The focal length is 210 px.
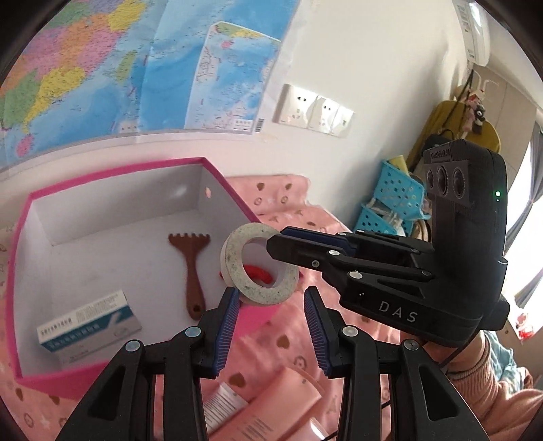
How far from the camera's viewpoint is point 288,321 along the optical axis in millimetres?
267

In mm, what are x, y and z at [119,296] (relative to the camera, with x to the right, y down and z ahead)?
(-142, 54, 151)

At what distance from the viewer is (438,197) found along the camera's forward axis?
107 millimetres

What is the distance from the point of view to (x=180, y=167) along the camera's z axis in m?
0.282

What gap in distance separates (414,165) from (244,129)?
1.054m

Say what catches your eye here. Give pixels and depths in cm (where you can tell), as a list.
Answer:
- blue-and-white medicine carton (88, 322)
- white tape roll (261, 294): 12.7 cm
- brown rake-shaped scraper (191, 265): 27.1 cm
- open pink box (112, 171): 21.1 cm

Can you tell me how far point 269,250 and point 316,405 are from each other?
0.656ft

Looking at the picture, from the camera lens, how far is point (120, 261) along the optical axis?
238mm

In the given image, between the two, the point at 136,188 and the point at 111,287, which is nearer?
the point at 111,287

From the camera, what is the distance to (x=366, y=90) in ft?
1.375

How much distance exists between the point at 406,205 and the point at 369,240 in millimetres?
731

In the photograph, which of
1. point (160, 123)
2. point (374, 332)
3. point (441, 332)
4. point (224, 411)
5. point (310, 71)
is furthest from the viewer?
point (310, 71)

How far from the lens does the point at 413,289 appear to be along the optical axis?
0.088 meters

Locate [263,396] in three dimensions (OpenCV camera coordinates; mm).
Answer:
(-10, 172, 181)

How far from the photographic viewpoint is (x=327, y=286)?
336 millimetres

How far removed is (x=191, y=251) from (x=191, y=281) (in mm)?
52

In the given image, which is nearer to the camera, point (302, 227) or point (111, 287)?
point (111, 287)

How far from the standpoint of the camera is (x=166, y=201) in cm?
30.8
